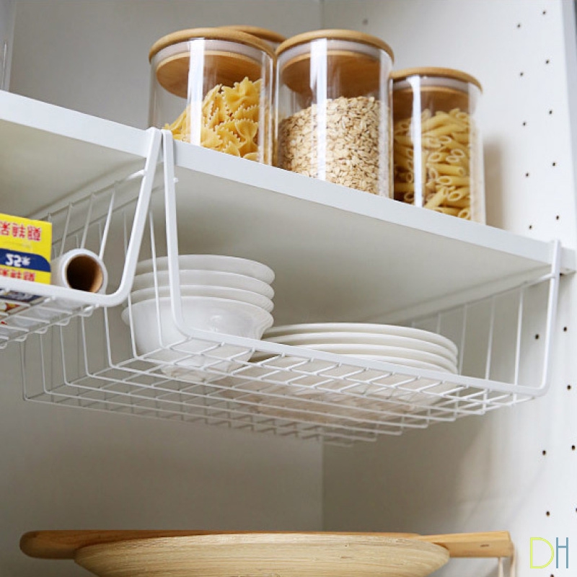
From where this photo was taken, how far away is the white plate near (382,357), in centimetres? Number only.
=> 122.4
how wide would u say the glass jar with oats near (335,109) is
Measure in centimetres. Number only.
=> 10.4
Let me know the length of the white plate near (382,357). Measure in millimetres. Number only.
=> 174
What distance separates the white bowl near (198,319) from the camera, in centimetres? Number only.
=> 115.2
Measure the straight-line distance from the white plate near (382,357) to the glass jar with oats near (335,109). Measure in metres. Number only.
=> 0.235
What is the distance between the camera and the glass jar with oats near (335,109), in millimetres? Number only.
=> 1285
